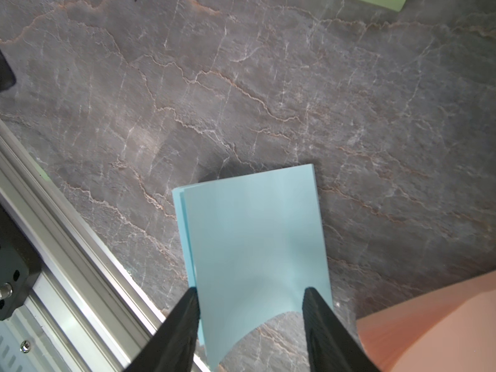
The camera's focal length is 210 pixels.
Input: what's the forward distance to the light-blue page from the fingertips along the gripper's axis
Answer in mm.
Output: 39 millimeters.
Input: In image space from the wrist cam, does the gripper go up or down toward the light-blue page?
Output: Up.
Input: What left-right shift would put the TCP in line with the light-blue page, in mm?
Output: Right: 5 millimeters.
